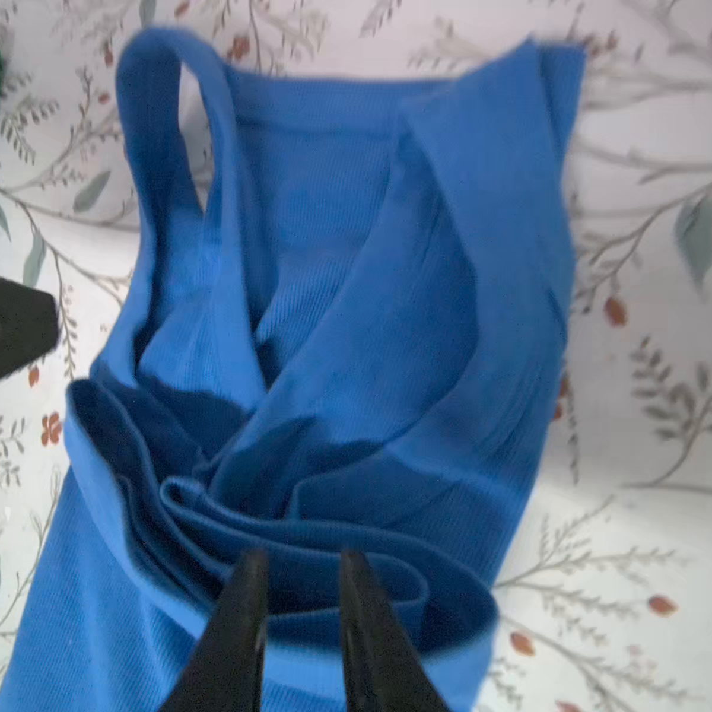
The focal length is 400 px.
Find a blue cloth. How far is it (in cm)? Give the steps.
Pixel: (313, 404)
Opposite edges: (106, 345), (545, 429)
Apparent size = √((545 - 106)² + (429 - 345)²) = 447 px
Actual size ≈ 18.1 cm
Depth = focal length × actual size / apparent size = 400 × 18.1 / 447 = 16.2 cm
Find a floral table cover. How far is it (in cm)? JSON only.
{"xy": [685, 587], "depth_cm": 12.6}
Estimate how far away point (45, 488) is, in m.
0.210
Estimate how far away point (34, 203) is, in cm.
23.9
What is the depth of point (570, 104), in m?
0.141
